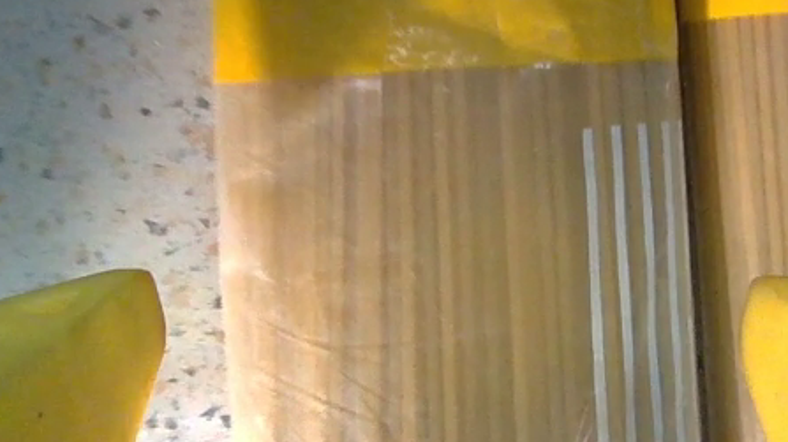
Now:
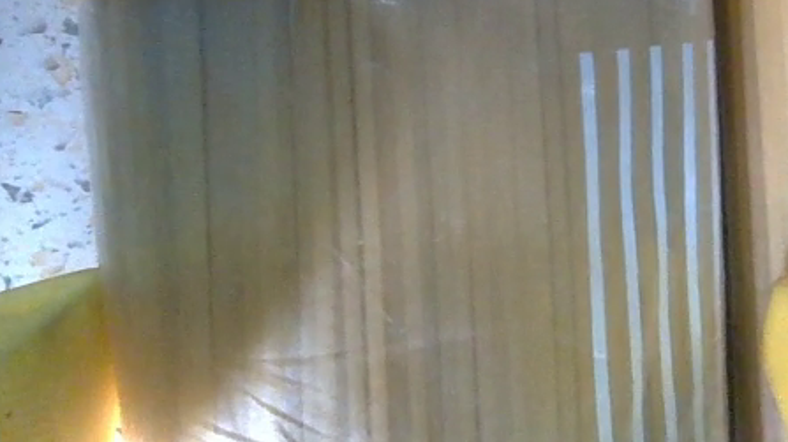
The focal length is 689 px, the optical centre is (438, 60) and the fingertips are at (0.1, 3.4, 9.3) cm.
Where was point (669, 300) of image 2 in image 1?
[655, 316]
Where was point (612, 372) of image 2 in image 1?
[608, 369]
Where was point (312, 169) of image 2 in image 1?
[387, 209]
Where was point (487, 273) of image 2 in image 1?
[518, 288]
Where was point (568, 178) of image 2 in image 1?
[576, 220]
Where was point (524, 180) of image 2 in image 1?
[543, 220]
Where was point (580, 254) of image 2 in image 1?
[584, 277]
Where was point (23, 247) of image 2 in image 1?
[158, 269]
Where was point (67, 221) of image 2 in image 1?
[191, 249]
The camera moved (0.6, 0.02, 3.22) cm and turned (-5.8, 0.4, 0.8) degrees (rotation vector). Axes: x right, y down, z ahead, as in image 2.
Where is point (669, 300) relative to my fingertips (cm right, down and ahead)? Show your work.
Match in image 1: (655, 316)
Lens distortion: small
Corrected for the turn = (655, 316) rotated by (5.8, -0.4, -0.8) degrees = (646, 236)
Disparity in y = 236 - 300 = -64 px
Pixels from centre = 236 - 60 = 176 px
Depth = (focal length × move down - pixels from centre × move ahead) / disparity = (689 × 0.02 - 176 × 3.22) / (-64) = (13.78 - 566.72) / (-64) = -552.94 / (-64) = 8.6 cm
Right of the camera = (x - centre x) × depth / focal length = (669 - 438) × 8.6 / 689 = 2.9 cm
Down from the camera = (y - centre y) × depth / focal length = (300 - 60) × 8.6 / 689 = 3.0 cm
Offset = (right, down, depth) - fingertips = (2.9, 3.0, 8.6) - (0.1, 3.4, 9.3) = (2.8, -0.4, -0.7) cm
If I closed now, would that point be between the fingertips? maybe
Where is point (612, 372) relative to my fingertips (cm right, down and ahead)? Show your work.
Match in image 1: (608, 369)
Lens distortion: small
Corrected for the turn = (608, 369) rotated by (5.8, -0.4, -0.8) degrees = (600, 286)
Disparity in y = 286 - 372 = -86 px
Pixels from centre = 286 - 60 = 226 px
Depth = (focal length × move down - pixels from centre × move ahead) / disparity = (689 × 0.02 - 226 × 3.22) / (-86) = (13.78 - 727.72) / (-86) = -713.94 / (-86) = 8.3 cm
Right of the camera = (x - centre x) × depth / focal length = (612 - 438) × 8.3 / 689 = 2.1 cm
Down from the camera = (y - centre y) × depth / focal length = (372 - 60) × 8.3 / 689 = 3.8 cm
Offset = (right, down, depth) - fingertips = (2.1, 3.8, 8.3) - (0.1, 3.4, 9.3) = (2.0, 0.4, -1.0) cm
If I closed now, would that point be between the fingertips? maybe
